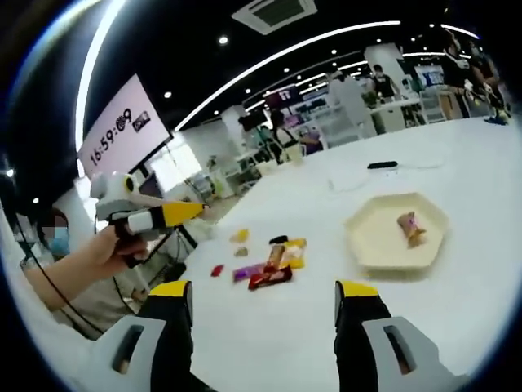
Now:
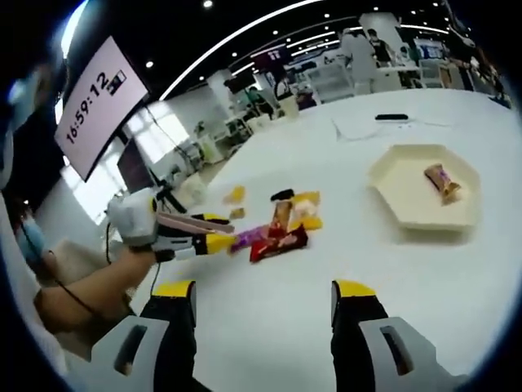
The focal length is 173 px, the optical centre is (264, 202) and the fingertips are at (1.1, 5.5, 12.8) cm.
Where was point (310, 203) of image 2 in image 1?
[298, 248]
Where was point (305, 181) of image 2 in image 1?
[298, 228]
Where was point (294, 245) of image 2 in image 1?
[282, 279]
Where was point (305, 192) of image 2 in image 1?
[296, 239]
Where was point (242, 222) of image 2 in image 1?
[245, 259]
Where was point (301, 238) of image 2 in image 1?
[287, 274]
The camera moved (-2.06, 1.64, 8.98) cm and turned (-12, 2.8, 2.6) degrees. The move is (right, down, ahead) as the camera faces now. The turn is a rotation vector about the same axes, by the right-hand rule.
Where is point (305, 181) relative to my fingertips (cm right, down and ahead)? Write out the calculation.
Match in image 1: (298, 228)
Lens distortion: small
With the camera's turn undone = (298, 228) rotated by (12, -2.8, -2.6) degrees = (289, 190)
Parallax in x = 289 - 305 = -16 px
Pixels from centre = 289 - 264 = 25 px
Depth = (focal length * move right - pixels from centre * move ahead) / parallax = (173 * (-2.06) - 25 * 8.98) / (-16) = (-356.38 - 224.5) / (-16) = -580.88 / (-16) = 36.3 cm
Right of the camera ~ 8.9 cm
Down from the camera ~ -4.5 cm
From the fingertips = (right, down, depth) - fingertips = (8.9, -4.5, 36.3) - (1.1, 5.5, 12.8) = (7.8, -10.0, 23.5) cm
If I closed now, would that point be between the fingertips? no
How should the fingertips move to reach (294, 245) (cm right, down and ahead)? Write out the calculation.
Match in image 1: (282, 279)
Lens distortion: small
With the camera's turn undone = (282, 279) rotated by (12, -2.8, -2.6) degrees = (275, 238)
Parallax in x = 275 - 294 = -19 px
Pixels from centre = 275 - 264 = 11 px
Depth = (focal length * move right - pixels from centre * move ahead) / parallax = (173 * (-2.06) - 11 * 8.98) / (-19) = (-356.38 - 98.78) / (-19) = -455.16 / (-19) = 24.0 cm
Right of the camera ~ 4.4 cm
Down from the camera ~ 6.1 cm
From the fingertips = (right, down, depth) - fingertips = (4.4, 6.1, 24.0) - (1.1, 5.5, 12.8) = (3.3, 0.6, 11.2) cm
If I closed now, would that point be between the fingertips? no
